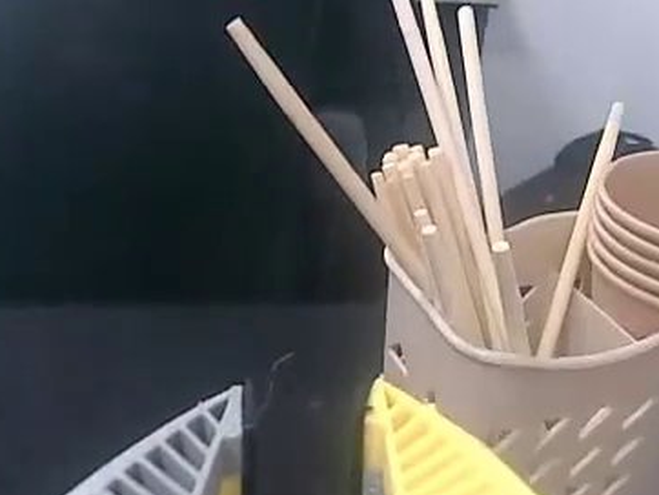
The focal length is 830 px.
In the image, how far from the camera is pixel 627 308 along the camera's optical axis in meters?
0.27

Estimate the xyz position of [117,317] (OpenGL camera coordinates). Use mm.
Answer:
(-131, -43, -512)

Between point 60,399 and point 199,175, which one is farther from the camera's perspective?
point 199,175

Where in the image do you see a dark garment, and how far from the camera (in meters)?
[153,60], 0.630 meters

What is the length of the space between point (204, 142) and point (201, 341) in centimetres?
23.4

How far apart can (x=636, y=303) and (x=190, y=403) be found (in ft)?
0.85

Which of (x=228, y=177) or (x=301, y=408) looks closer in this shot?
(x=301, y=408)

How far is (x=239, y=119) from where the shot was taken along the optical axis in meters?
0.67

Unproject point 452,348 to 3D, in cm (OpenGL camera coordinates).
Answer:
(3.7, -3.1, -25.1)

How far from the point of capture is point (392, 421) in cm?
11.7

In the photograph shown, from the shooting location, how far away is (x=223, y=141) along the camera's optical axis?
0.68 m

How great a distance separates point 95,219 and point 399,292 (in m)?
0.50

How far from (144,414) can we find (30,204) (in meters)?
0.33

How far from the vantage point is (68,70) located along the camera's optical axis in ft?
2.07

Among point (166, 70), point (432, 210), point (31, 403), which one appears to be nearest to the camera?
point (432, 210)

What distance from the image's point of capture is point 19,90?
641 millimetres

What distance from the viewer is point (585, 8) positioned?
1.34m

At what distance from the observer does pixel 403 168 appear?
265 mm
